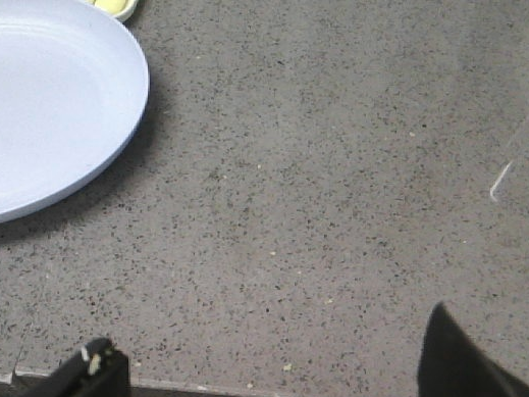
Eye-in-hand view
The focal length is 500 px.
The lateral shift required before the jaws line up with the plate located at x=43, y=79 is 16.8 cm to the left.
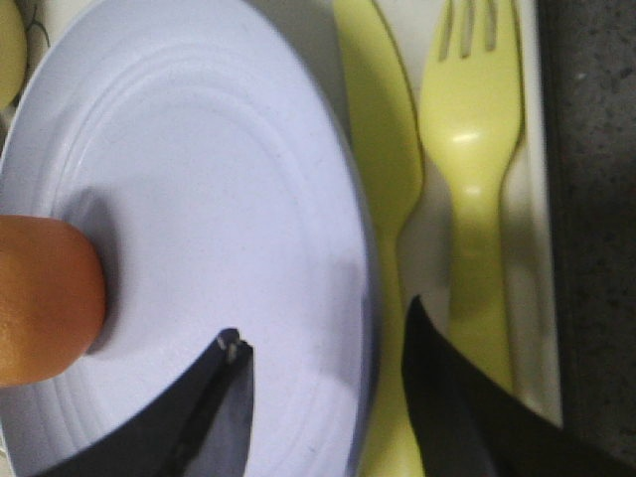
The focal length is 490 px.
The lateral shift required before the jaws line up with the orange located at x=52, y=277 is 10.5 cm to the left.
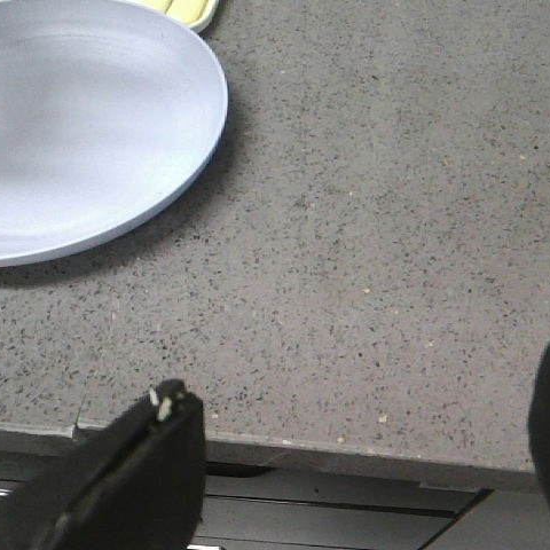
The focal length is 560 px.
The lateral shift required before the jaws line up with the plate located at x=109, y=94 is 16.8 cm to the left.
